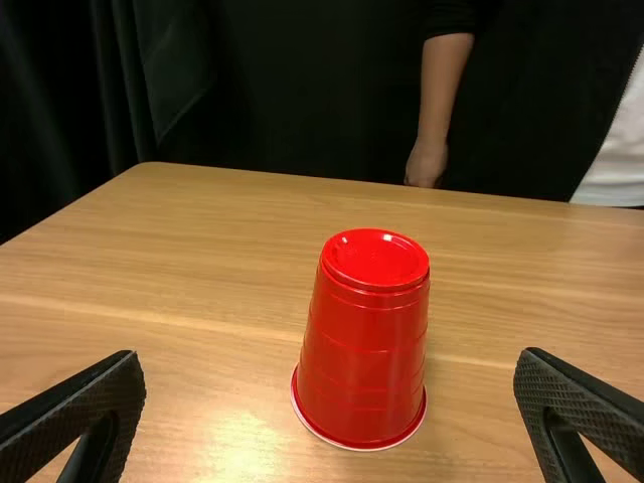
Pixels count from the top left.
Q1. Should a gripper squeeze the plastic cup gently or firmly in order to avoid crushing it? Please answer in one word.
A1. Gently

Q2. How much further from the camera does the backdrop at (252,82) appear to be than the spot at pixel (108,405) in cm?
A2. Around 61cm, I think.

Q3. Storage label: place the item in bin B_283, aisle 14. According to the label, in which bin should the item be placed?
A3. Bin B_283

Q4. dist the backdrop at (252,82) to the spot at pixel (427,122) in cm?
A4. They're about 31cm apart.

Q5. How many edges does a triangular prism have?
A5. Nine edges

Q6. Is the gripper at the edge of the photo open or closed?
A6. It is open.

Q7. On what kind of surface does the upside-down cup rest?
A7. The cup rests on a wooden tabletop.

